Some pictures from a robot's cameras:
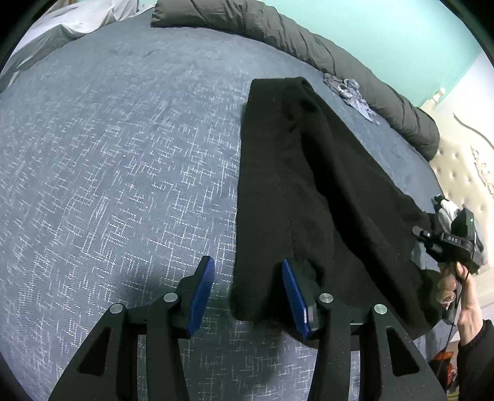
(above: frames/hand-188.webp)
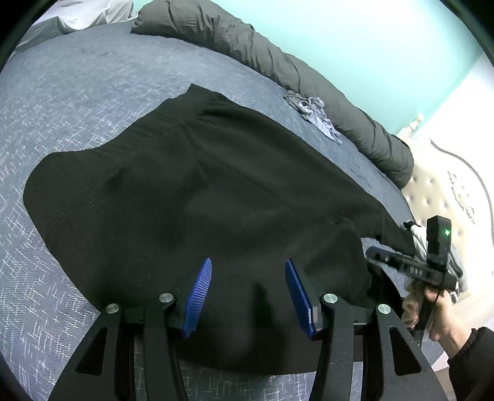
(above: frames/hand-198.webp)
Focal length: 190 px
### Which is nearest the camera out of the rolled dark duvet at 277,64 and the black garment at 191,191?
The black garment, by the look of it.

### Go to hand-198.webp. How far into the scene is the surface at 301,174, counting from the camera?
The depth is 29.4cm.

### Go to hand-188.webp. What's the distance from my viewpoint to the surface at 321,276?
The camera is 15.5cm from the surface at 321,276.

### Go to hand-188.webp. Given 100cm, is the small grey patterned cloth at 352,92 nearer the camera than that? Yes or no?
yes

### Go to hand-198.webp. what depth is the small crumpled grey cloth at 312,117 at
It's roughly 63.6cm from the lens.

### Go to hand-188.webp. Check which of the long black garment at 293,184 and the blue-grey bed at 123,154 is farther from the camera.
The long black garment is further away.

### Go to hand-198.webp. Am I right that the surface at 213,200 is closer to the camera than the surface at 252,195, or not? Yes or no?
yes

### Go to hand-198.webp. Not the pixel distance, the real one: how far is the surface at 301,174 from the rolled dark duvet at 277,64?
About 66.1cm, straight-line.

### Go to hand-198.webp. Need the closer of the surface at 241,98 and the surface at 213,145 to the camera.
The surface at 213,145 is closest.

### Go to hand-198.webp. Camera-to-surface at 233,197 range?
Close to 19.9cm.

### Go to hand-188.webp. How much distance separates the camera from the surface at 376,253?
17.3cm or so.

